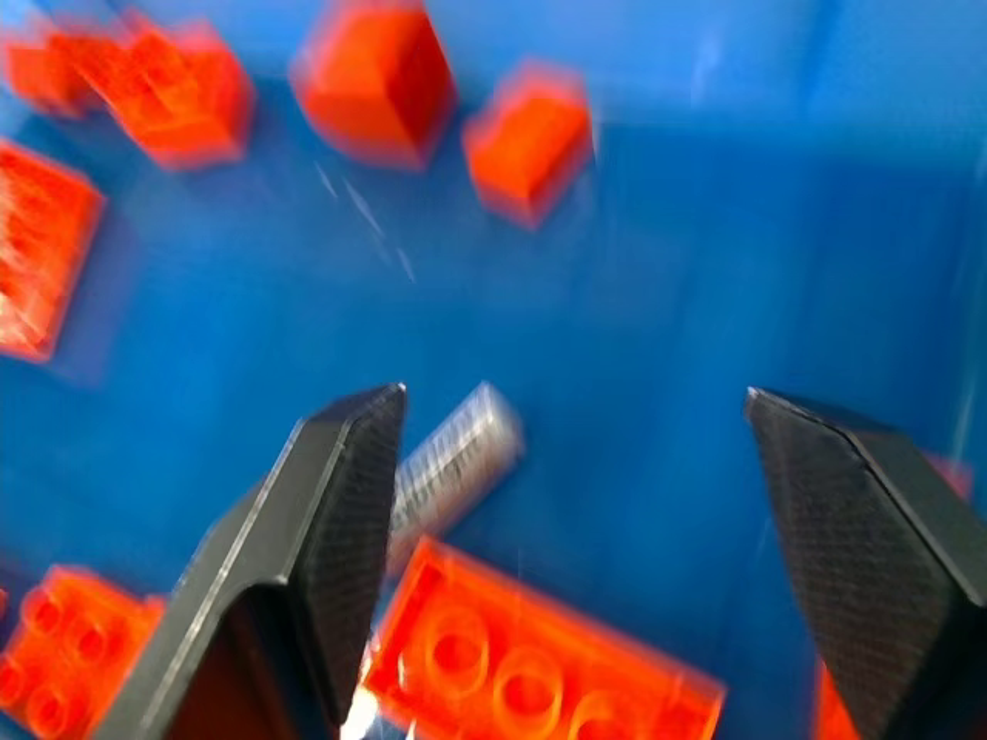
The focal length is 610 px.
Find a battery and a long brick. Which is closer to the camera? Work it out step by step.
Battery: pixel (449, 463), depth ≈ 13.3 cm
Long brick: pixel (540, 665), depth ≈ 10.3 cm
Comparison: 10.3 < 13.3
Answer: long brick
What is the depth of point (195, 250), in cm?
19.0
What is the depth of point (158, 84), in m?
0.195
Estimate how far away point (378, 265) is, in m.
0.168
